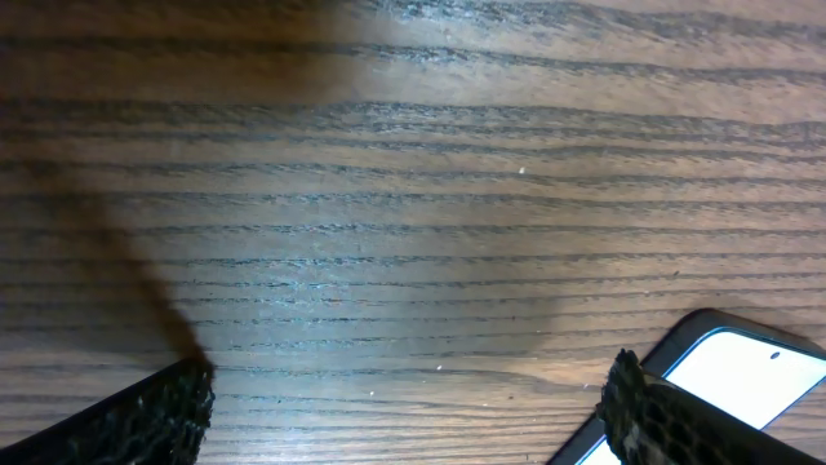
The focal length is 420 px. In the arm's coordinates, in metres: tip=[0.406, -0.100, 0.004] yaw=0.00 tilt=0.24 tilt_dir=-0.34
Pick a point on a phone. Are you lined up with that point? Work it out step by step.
Phone: at (746, 367)
Spot straight below the gripper: (399, 344)
Gap right in the picture ~ 0.113 m
Gap up in the picture ~ -0.027 m
Picture right, in the arm's axes = (cos(yaw), sin(yaw)) = (cos(0.00), sin(0.00)) = (1.000, 0.000)
Picture up, in the arm's axes = (-sin(yaw), cos(yaw)) = (0.000, 1.000)
Move = gap right * picture right + gap up * picture up = 0.113 * (1.000, 0.000) + (-0.027) * (0.000, 1.000) = (0.113, -0.027) m
New position = tip + move = (0.406, -0.100) + (0.113, -0.027) = (0.519, -0.127) m
Length of the move = sqrt(0.113**2 + (-0.027)**2) = 0.116 m
Lined up (within 0.02 m)? 0.116 >= 0.02, so no
